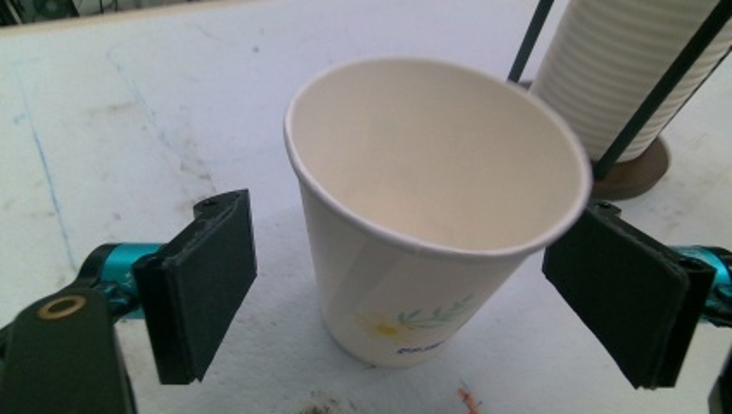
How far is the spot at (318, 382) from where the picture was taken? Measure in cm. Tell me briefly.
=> 12.0cm from the camera.
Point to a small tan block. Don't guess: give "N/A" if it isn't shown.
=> N/A
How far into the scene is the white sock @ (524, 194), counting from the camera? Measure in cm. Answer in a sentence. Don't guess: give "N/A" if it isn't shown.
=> N/A
